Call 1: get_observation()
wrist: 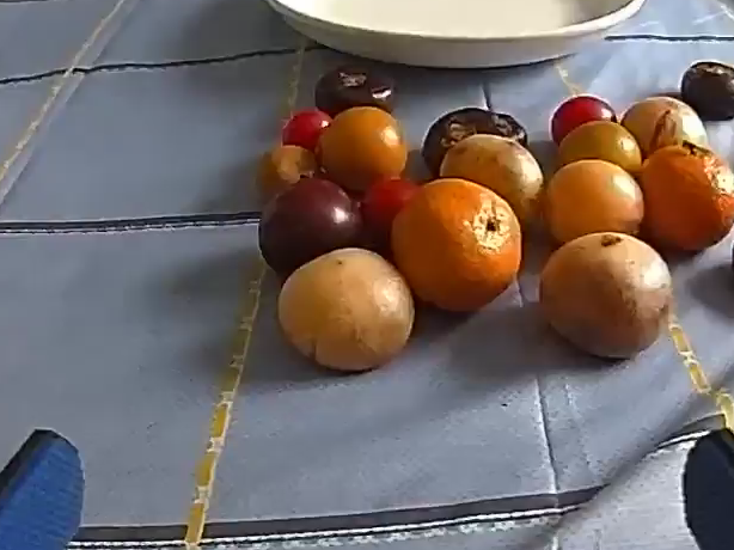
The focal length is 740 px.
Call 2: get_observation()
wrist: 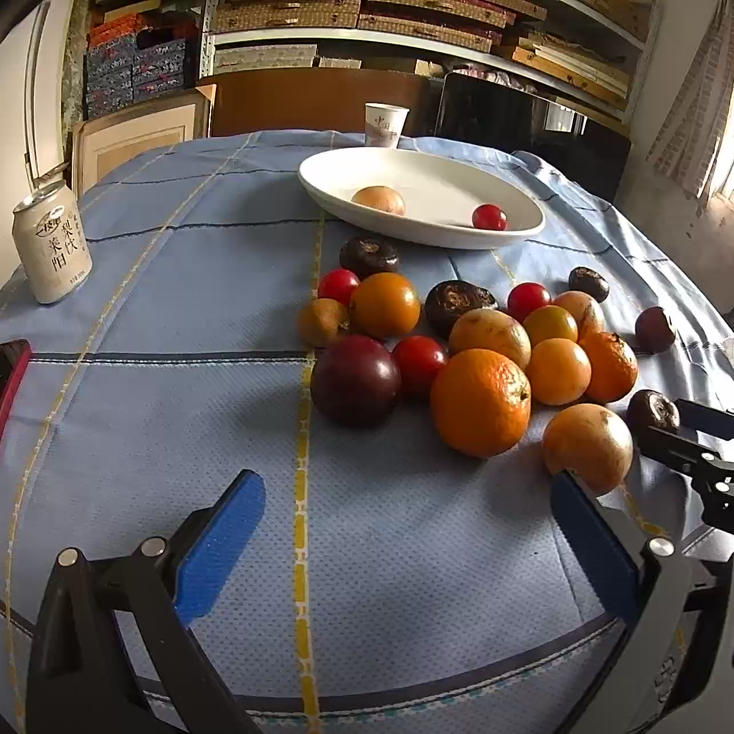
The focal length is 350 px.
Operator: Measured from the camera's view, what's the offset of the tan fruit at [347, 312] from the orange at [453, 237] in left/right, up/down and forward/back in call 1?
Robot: Left: 35 millimeters, down: 24 millimeters, back: 13 millimeters.
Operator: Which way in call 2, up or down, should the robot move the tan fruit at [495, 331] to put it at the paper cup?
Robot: Up.
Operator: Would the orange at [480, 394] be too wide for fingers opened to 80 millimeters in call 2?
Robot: No.
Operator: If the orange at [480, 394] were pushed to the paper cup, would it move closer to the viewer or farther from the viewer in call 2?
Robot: Farther.
